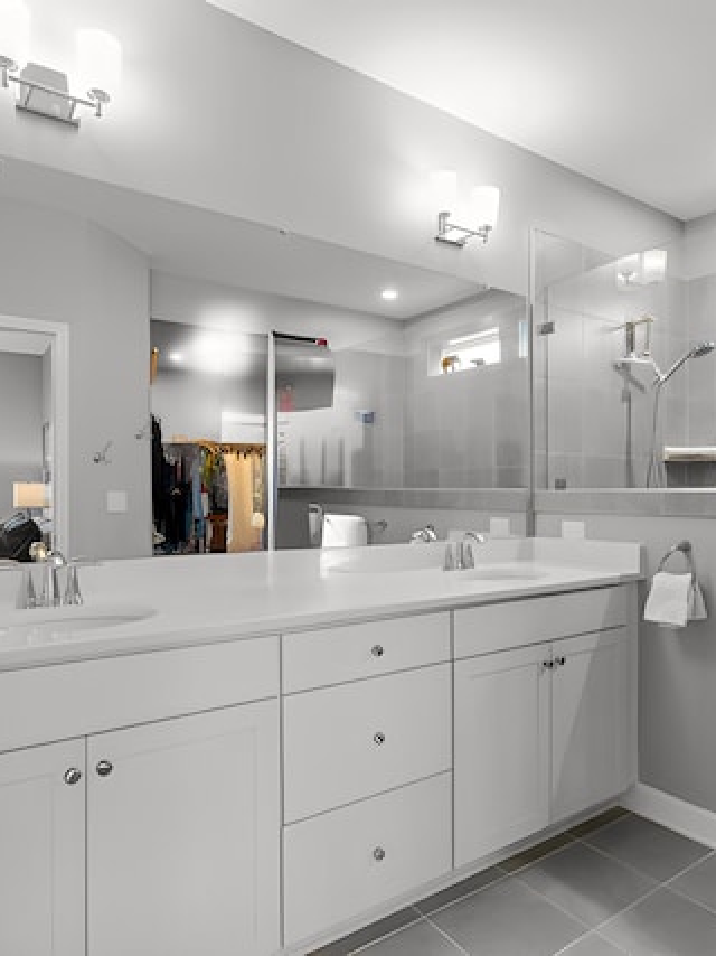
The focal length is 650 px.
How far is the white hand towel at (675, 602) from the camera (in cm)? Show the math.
Edges: (643, 610), (707, 610)
Real size ≈ 20.6 cm
Apparent size = 707 − 643 = 64 px
Distance = focal length × real size / apparent size = 650 × 20.6 / 64 = 209.2 cm
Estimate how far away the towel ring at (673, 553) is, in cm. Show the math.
Edges: (655, 569), (696, 569)
Real size ≈ 13.7 cm
Apparent size = 696 − 655 = 41 px
Distance = focal length × real size / apparent size = 650 × 13.7 / 41 = 217.2 cm
